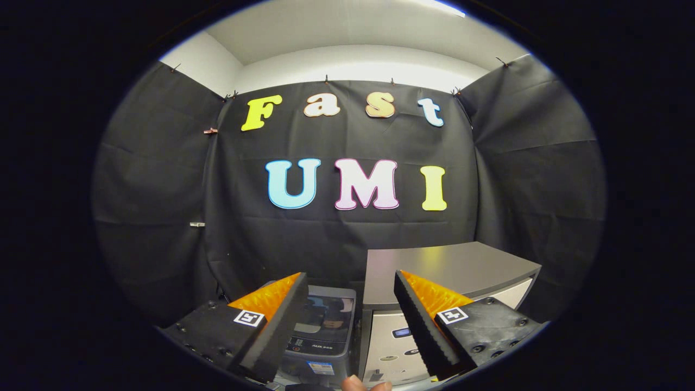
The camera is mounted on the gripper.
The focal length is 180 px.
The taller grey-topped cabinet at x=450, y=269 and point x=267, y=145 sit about 1.151 m from each other.
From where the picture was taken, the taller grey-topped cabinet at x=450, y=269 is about 0.324 m away.
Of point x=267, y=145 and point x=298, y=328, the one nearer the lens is point x=298, y=328.
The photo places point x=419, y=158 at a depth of 1.009 m.
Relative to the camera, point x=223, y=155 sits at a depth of 0.929 m.
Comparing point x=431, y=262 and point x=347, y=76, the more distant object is point x=347, y=76.
